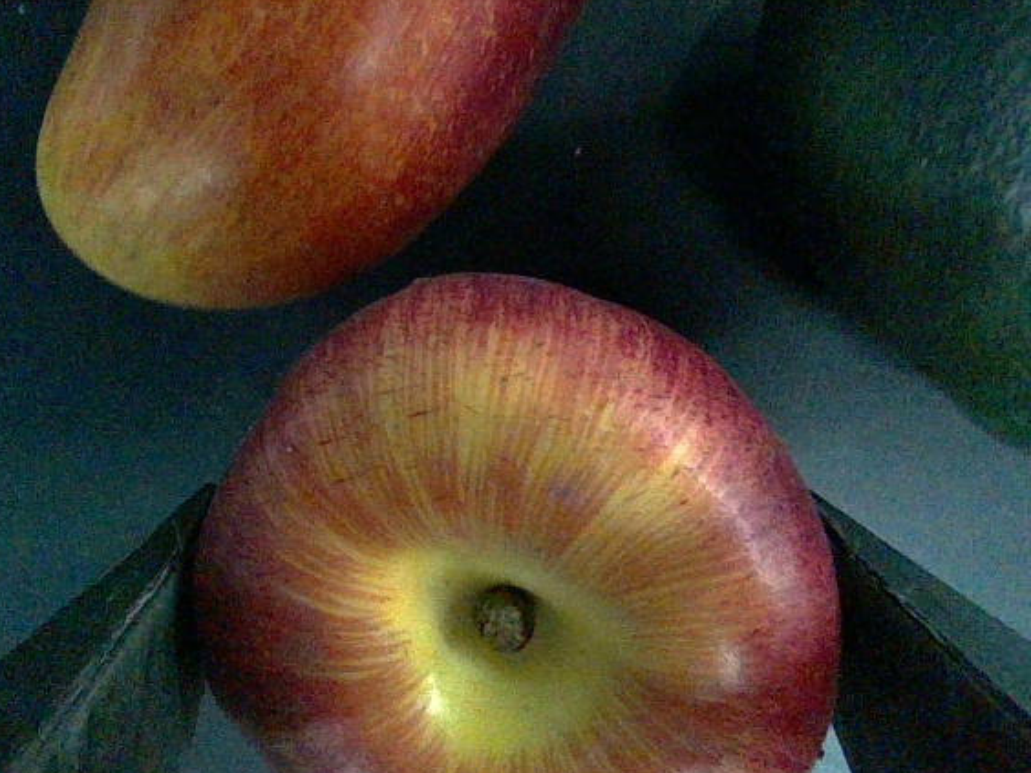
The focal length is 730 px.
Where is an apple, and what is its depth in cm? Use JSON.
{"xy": [510, 508], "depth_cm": 7.0}
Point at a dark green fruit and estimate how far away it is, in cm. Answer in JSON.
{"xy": [933, 145], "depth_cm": 7.8}
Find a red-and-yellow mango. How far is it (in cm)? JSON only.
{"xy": [318, 86], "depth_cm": 8.2}
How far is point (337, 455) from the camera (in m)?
0.07
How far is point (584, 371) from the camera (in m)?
0.07
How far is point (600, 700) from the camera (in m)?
0.07
